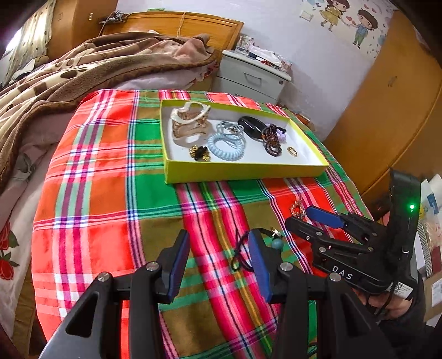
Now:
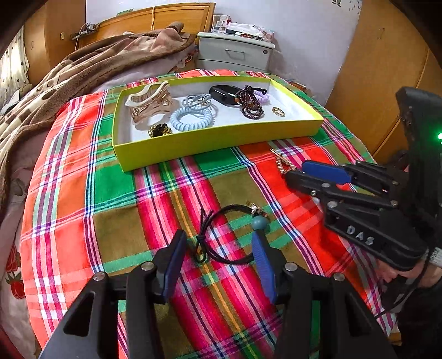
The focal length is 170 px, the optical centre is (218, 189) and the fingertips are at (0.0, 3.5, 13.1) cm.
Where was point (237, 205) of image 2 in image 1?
[261, 228]
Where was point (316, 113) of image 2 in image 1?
[322, 157]
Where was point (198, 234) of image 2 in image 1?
[234, 247]
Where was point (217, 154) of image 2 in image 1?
[245, 183]
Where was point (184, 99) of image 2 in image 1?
[217, 123]
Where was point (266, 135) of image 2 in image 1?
[283, 173]
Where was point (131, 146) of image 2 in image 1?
[183, 164]
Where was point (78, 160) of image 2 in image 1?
[113, 158]
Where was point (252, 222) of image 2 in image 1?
[272, 243]
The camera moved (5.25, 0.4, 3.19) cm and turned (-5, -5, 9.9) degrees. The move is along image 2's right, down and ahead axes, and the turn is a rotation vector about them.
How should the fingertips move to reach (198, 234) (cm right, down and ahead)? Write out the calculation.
In image 1: (234, 247)
Lens distortion: small
Without the rotation = (234, 247) rotated by (5, 5, -9.9) degrees = (257, 227)
Parallax in x = 257 − 198 = 59 px
Pixels from centre = 257 − 218 = 39 px
Depth = (focal length × move right − pixels from centre × move ahead) / parallax = (170 × 5.25 − 39 × 3.19) / 59 = (892.5 − 124.41) / 59 = 768.09 / 59 = 13.0 cm
Right of the camera = (x − centre x) × depth / focal length = (198 − 218) × 13.0 / 170 = -1.5 cm
Down from the camera = (y − centre y) × depth / focal length = (234 − 189) × 13.0 / 170 = 3.4 cm
From the fingertips = (right, down, depth) − fingertips = (-1.5, 3.4, 13.0) − (0.0, 3.5, 13.1) = (-1.5, -0.1, -0.1) cm
Between the fingers? yes
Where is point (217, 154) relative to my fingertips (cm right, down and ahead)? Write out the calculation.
In image 1: (245, 183)
Lens distortion: small
Without the rotation = (245, 183) rotated by (5, 5, -9.9) degrees = (258, 162)
Parallax in x = 258 − 217 = 41 px
Pixels from centre = 258 − 218 = 40 px
Depth = (focal length × move right − pixels from centre × move ahead) / parallax = (170 × 5.25 − 40 × 3.19) / 41 = (892.5 − 127.6) / 41 = 764.9 / 41 = 18.7 cm
Right of the camera = (x − centre x) × depth / focal length = (217 − 218) × 18.7 / 170 = -0.1 cm
Down from the camera = (y − centre y) × depth / focal length = (154 − 189) × 18.7 / 170 = -3.9 cm
From the fingertips = (right, down, depth) − fingertips = (-0.1, -3.9, 18.7) − (0.0, 3.5, 13.1) = (-0.1, -7.4, 5.6) cm
Between the fingers? no
